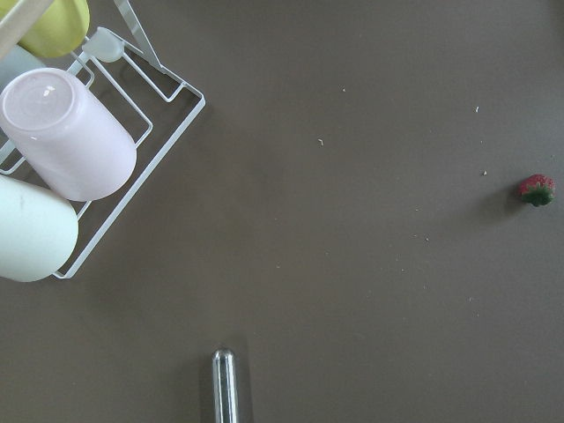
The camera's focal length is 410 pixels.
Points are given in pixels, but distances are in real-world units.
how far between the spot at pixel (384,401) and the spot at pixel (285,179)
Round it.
0.24 meters.
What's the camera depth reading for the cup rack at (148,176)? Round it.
0.42 meters.
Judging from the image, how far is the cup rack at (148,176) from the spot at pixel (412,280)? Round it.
0.29 meters.
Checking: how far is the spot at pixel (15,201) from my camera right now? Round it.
0.27 meters.
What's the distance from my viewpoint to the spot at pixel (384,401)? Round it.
0.40 meters.
